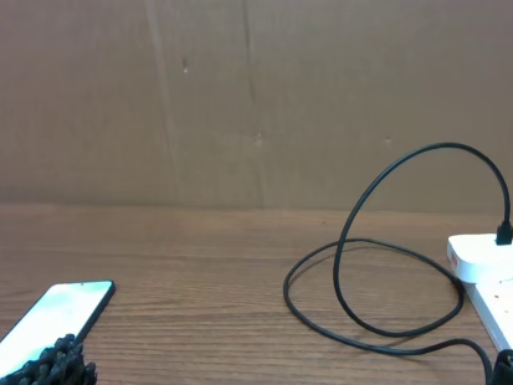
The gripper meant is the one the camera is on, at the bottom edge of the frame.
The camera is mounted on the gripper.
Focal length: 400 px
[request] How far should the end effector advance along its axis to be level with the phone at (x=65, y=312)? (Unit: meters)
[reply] Still 0.263 m.
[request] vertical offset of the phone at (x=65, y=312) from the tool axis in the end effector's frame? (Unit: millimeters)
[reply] It's 185 mm down in the gripper's frame.
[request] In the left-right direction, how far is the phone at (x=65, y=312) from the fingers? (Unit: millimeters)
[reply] Looks like 241 mm to the left.
